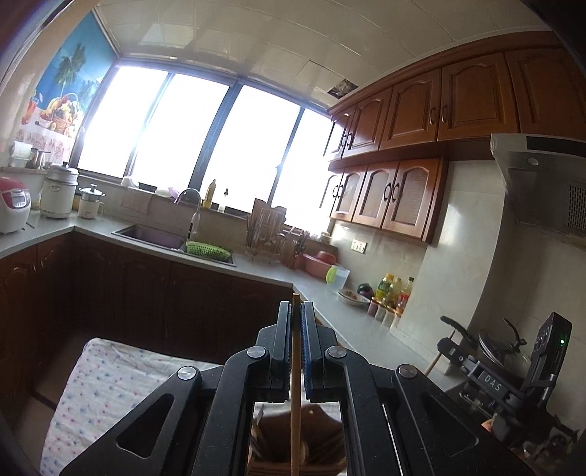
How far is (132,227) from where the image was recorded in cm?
121.7

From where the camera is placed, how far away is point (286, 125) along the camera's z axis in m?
1.805

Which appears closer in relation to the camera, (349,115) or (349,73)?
(349,73)

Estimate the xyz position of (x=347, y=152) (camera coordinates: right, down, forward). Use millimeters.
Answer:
(345, -665, 1409)

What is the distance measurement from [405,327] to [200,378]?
103.1 centimetres

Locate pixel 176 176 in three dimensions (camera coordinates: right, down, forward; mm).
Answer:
(-985, -611, 1594)

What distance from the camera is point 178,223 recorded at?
1.480 metres

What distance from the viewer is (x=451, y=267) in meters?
0.761

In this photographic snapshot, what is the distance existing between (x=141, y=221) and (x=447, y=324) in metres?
1.934

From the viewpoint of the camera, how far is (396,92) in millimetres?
1015

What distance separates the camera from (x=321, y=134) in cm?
192.5

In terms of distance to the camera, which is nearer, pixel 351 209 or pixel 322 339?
pixel 322 339

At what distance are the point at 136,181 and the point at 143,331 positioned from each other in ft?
3.891

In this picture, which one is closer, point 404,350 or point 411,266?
point 404,350

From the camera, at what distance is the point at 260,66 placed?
4.420 feet

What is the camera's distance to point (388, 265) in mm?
1387

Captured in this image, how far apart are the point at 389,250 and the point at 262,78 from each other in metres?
1.764
